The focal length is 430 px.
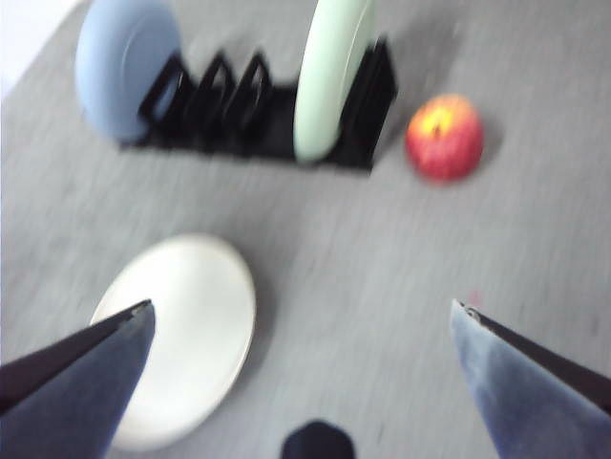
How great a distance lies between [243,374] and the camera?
1.358 ft

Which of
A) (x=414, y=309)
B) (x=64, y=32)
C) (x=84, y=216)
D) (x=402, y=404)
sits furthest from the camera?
(x=64, y=32)

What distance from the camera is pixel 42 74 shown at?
2.816ft

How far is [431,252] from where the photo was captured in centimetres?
40.7

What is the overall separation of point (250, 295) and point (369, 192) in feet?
0.549

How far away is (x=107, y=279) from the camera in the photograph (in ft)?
1.753

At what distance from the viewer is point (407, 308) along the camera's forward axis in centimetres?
39.0

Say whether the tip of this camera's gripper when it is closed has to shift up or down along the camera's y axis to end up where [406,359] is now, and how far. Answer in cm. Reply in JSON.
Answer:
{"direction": "down", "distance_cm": 8.6}

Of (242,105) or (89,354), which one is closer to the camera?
(89,354)

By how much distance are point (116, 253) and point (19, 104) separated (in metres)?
0.503

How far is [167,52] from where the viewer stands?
57.3 cm

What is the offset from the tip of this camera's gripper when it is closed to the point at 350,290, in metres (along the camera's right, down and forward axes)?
(0.037, 0.034, 0.284)

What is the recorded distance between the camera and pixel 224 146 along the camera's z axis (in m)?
0.547

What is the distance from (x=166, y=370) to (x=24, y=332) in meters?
0.232

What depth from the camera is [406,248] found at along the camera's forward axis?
419mm

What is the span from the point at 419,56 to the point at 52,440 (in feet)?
1.797

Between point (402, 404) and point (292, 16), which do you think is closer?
point (402, 404)

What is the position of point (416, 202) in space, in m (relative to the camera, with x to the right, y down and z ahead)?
(0.106, -0.026, 0.439)

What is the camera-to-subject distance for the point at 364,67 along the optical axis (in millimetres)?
443

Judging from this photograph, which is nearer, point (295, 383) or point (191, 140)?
point (295, 383)

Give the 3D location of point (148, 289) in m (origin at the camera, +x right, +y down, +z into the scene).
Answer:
(-0.188, 0.070, 0.492)

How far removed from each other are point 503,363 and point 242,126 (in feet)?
1.556

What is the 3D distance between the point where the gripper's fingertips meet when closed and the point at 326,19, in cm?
27.1

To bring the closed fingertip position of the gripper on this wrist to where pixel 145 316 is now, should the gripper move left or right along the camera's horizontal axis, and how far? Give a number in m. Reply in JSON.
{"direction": "left", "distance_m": 0.046}

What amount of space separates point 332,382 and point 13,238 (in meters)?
0.538

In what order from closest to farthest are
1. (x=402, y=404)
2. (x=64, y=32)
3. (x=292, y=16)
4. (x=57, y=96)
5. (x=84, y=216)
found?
1. (x=402, y=404)
2. (x=84, y=216)
3. (x=292, y=16)
4. (x=57, y=96)
5. (x=64, y=32)

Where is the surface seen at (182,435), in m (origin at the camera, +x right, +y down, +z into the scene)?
(-0.122, 0.194, 0.405)
